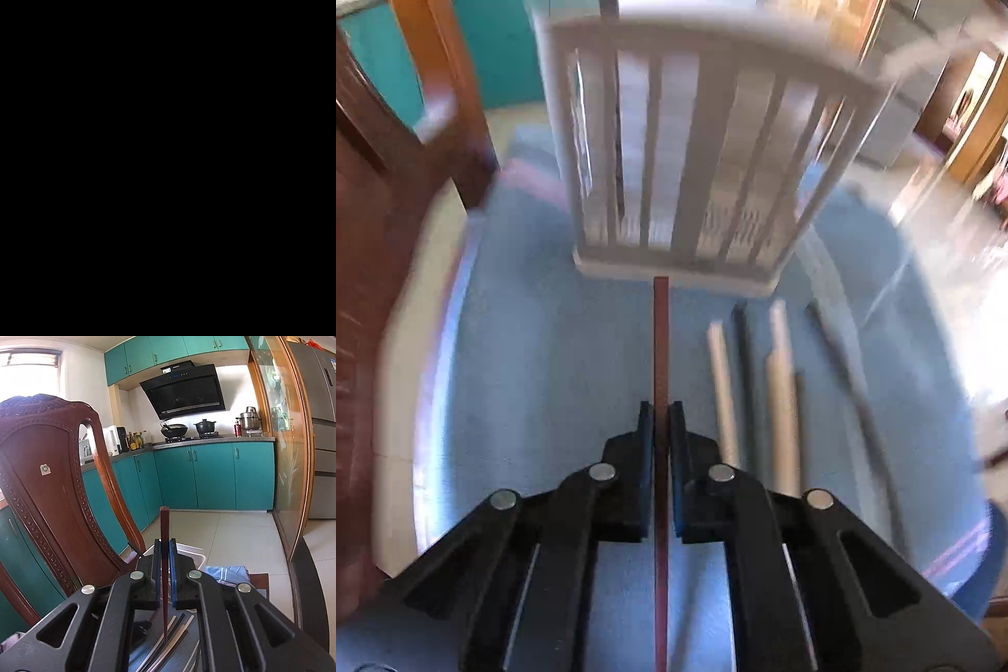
is the white slatted holder at pixel (688, 170) closer than 3 inches to the camera
Yes or no? No.
Compute the depth of the point at (697, 323) in camera coordinates. (Unit: inches) 7.6
Estimate the distance from the camera to the point at (609, 234). (Unit: inches) 6.6
How far does the camera sit from the blue cloth at pixel (529, 362), in inches? 6.4
Does the point at (715, 89) or the point at (433, 419) sit farther from the camera? point at (433, 419)
